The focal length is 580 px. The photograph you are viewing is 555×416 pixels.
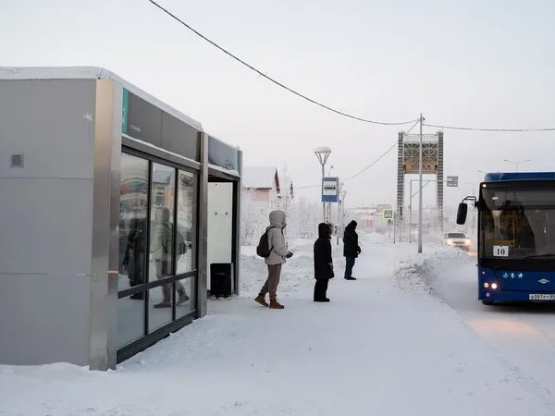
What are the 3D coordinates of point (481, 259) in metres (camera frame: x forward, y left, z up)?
(11.90, -4.23, -1.06)

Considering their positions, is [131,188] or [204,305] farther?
[204,305]

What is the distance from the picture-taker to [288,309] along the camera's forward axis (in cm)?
1144

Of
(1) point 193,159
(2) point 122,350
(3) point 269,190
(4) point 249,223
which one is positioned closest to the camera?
(2) point 122,350

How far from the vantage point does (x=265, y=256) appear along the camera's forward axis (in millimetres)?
11297

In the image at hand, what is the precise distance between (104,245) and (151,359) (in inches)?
67.3

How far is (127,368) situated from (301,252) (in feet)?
84.2

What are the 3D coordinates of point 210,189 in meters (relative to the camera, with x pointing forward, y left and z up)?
(13.39, 1.55, 0.42)

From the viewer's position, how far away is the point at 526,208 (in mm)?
11725

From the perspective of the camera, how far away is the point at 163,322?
27.4 ft

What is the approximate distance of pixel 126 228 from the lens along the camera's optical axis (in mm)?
6902

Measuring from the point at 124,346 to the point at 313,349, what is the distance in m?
2.49

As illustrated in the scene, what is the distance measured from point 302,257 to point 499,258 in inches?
634

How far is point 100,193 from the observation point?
245 inches

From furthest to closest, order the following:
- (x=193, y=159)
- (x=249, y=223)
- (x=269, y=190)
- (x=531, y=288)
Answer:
1. (x=269, y=190)
2. (x=249, y=223)
3. (x=531, y=288)
4. (x=193, y=159)

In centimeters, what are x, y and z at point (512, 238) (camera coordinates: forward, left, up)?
(1170, -480, -63)

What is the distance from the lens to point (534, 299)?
450 inches

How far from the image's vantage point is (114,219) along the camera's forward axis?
246 inches

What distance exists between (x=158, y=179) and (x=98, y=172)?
1741 mm

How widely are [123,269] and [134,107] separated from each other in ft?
6.29

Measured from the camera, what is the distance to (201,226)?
986 cm

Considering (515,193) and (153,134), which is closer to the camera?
(153,134)
